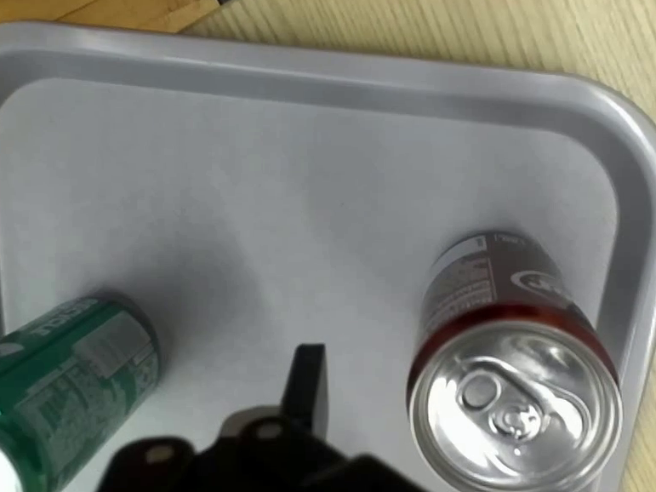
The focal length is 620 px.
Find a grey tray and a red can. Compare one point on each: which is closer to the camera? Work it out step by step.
Grey tray: at (294, 157), depth ≈ 24.5 cm
Red can: at (516, 363), depth ≈ 15.1 cm
Compare the depths: 15.1 < 24.5
Closer to the camera: red can
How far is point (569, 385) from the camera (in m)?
0.151
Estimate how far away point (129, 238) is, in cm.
26.3
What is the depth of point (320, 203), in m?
0.249
